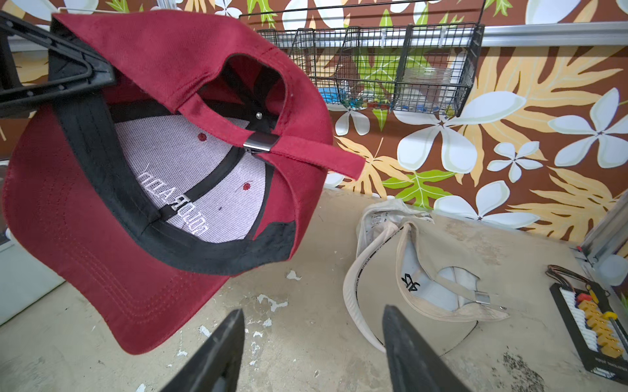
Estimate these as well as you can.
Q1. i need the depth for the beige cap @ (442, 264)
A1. 41.4cm

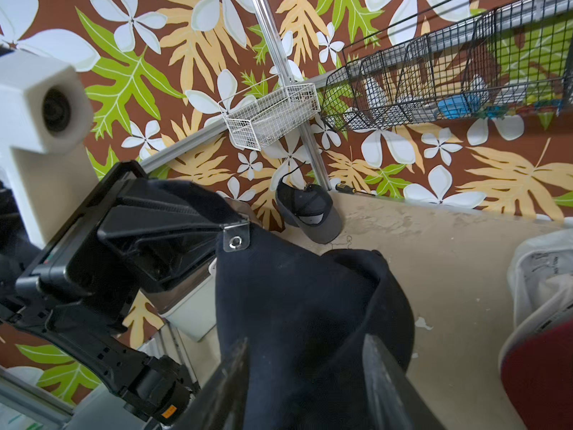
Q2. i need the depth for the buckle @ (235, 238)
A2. 14.8cm

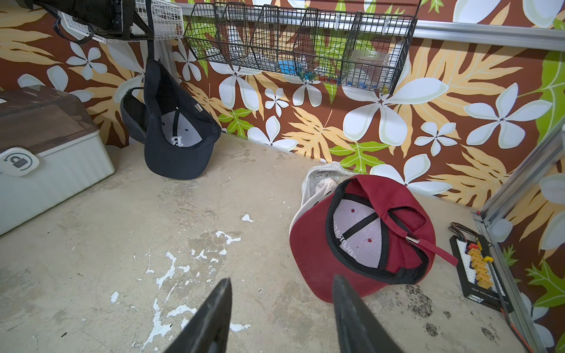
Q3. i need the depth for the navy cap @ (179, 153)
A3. 55.7cm

